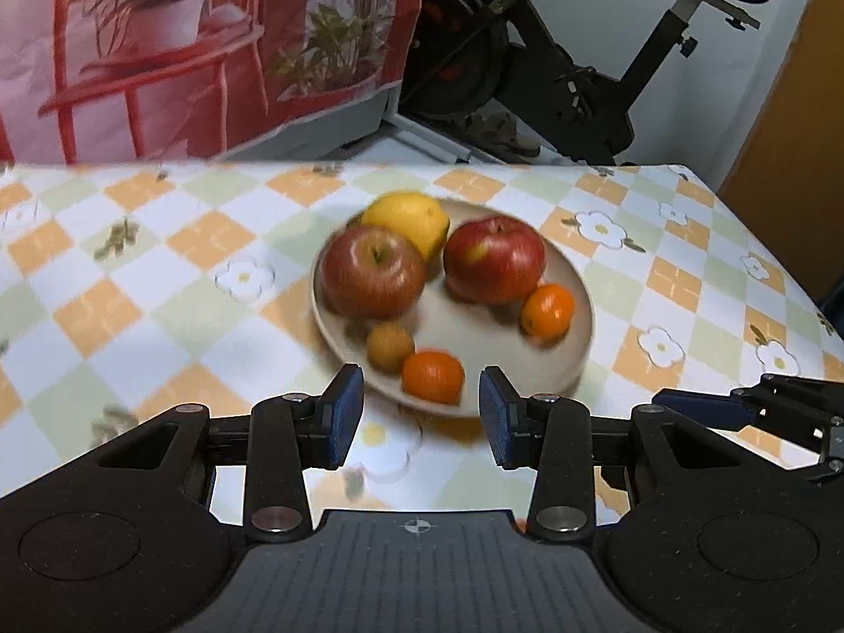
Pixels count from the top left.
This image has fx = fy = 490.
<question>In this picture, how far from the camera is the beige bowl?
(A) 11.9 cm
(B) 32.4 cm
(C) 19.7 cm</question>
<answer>(B) 32.4 cm</answer>
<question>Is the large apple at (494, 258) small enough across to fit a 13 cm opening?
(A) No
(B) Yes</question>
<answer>(B) Yes</answer>
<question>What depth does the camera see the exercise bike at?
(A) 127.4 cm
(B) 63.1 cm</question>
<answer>(A) 127.4 cm</answer>
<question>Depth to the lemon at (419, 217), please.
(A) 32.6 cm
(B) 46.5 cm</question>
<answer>(A) 32.6 cm</answer>
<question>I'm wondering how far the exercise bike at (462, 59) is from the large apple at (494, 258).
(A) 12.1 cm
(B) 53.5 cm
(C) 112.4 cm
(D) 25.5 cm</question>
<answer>(C) 112.4 cm</answer>
